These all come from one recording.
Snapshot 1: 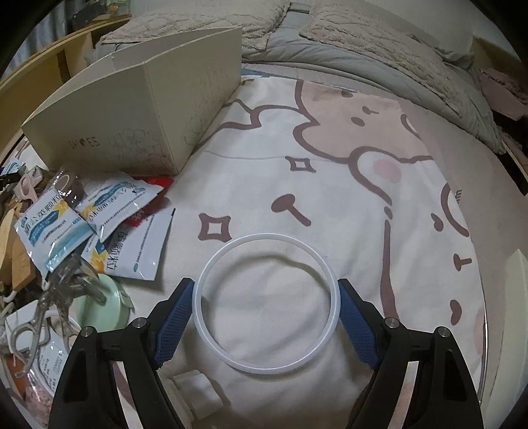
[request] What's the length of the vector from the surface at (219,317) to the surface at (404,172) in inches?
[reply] 10.1 in
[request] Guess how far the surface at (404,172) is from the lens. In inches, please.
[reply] 8.1 in
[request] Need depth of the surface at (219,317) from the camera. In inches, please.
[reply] 4.5 in
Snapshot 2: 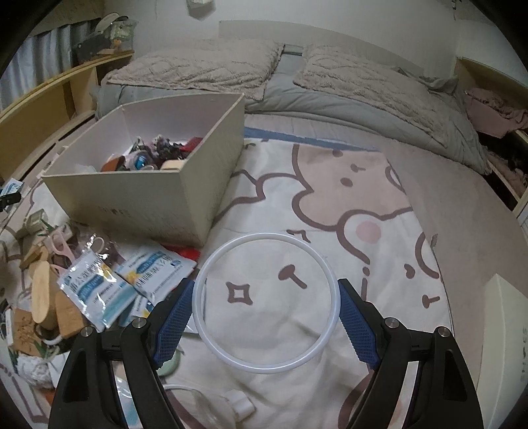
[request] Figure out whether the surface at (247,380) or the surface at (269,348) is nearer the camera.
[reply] The surface at (247,380)
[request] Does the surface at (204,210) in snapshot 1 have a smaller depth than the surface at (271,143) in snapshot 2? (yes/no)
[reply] Yes
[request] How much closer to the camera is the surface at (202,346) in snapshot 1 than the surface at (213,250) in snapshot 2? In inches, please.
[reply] 5.2 in
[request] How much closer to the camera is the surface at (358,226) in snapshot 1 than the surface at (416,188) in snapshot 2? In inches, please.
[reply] 9.1 in
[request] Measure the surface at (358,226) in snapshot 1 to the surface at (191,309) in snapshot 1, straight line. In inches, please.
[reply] 5.5 in
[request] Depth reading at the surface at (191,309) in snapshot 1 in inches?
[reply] 4.1 in
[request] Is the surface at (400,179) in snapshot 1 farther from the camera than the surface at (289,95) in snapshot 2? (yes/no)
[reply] No
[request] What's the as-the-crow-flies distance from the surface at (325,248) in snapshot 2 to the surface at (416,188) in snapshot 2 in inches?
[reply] 13.5 in
